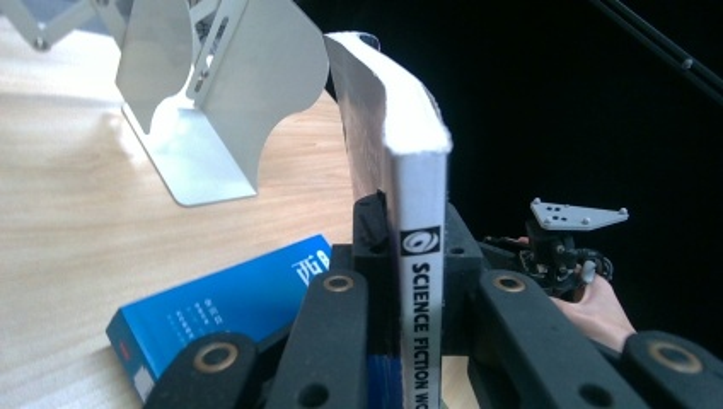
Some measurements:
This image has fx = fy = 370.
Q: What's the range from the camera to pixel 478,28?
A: That's 1187 mm.
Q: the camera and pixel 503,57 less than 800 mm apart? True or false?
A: false
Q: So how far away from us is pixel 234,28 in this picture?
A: That's 375 mm.
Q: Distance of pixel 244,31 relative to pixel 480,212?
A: approx 1028 mm
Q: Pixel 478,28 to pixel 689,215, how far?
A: approx 792 mm
